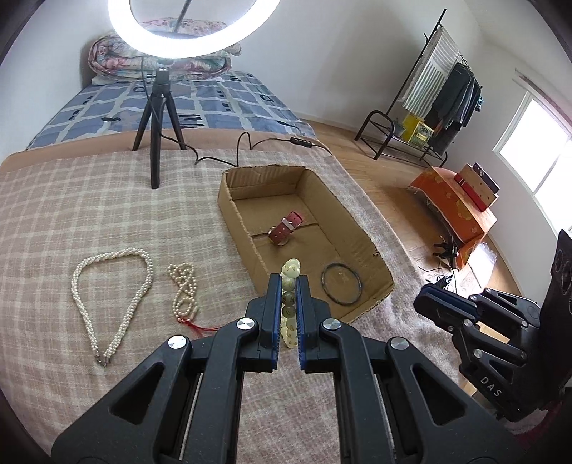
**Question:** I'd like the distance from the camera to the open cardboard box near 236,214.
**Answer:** 0.264 metres

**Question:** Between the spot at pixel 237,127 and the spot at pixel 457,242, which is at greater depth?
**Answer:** The spot at pixel 457,242

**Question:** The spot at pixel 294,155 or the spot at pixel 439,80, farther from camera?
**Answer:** The spot at pixel 439,80

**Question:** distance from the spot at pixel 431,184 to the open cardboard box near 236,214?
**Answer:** 1.651 metres

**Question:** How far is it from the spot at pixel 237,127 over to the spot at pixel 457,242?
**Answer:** 1.599 metres

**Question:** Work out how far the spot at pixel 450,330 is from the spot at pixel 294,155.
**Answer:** 0.511 metres

